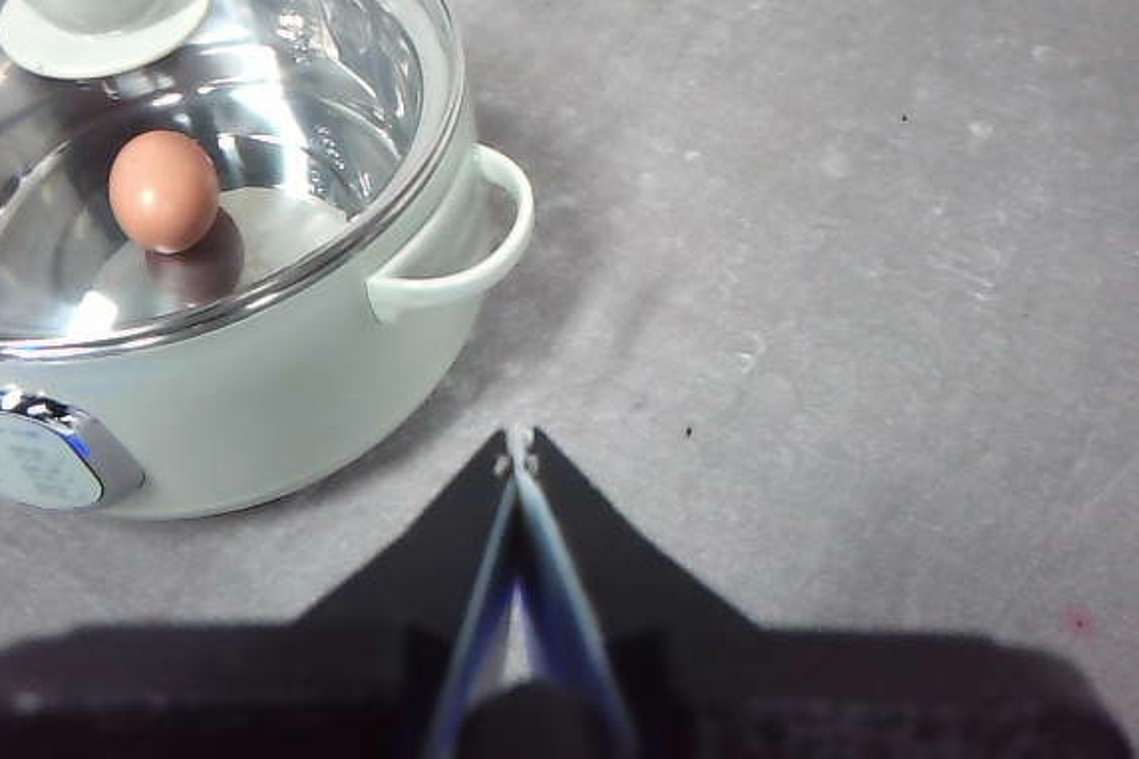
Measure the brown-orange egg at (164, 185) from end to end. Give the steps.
True span ≈ 5.0 cm
Endpoints: (164, 132), (164, 253)
Span in pixels = 253 - 132 = 121 px
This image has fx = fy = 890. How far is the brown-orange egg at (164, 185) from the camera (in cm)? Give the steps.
Distance = focal length * true span / span in pixels = 890 * 5.0 / 121 = 36.8 cm
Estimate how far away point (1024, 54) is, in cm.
52.5
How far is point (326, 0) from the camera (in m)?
0.39
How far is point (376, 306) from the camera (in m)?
0.30
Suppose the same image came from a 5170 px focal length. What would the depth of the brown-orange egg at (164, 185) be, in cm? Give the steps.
Distance = focal length * true span / span in pixels = 5170 * 5.0 / 121 = 213.6 cm
